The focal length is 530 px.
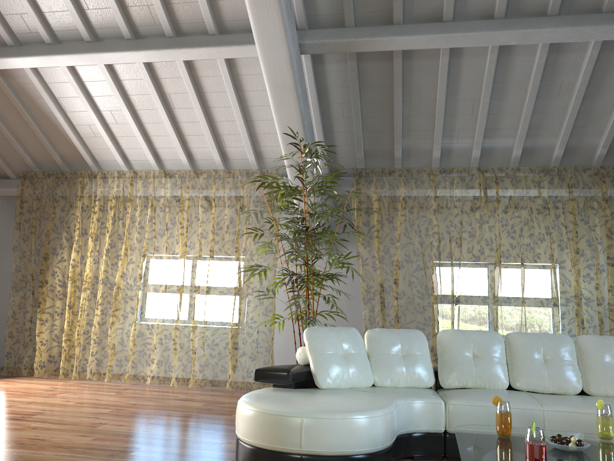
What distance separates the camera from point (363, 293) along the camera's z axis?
1160 cm

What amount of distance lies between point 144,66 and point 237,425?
153 inches

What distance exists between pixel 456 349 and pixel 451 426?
660 millimetres

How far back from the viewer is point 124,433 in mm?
3682

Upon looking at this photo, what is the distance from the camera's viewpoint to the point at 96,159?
6.76 meters

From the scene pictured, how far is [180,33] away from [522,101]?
342cm

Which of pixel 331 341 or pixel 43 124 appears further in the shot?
pixel 43 124

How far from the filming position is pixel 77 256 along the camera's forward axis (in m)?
23.3

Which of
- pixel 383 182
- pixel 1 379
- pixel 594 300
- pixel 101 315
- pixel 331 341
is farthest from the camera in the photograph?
pixel 101 315

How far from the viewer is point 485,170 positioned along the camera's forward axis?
11.6 metres

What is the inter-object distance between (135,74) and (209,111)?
842mm

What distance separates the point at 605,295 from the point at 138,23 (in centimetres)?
946

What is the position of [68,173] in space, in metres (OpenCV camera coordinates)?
(-7.10, -1.71, 15.84)

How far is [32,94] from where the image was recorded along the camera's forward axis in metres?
5.97

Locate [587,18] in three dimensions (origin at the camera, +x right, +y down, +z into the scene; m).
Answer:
(2.31, -1.74, 4.37)

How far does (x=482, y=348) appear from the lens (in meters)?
3.80

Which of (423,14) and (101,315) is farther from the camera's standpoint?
(101,315)

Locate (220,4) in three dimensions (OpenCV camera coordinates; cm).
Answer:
(-78, -204, 480)

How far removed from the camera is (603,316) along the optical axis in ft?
32.9

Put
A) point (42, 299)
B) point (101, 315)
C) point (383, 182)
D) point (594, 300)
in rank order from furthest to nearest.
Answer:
point (42, 299), point (101, 315), point (383, 182), point (594, 300)

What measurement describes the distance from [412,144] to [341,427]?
394 centimetres

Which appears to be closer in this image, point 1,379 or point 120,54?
point 120,54

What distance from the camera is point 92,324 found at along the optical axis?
15174mm
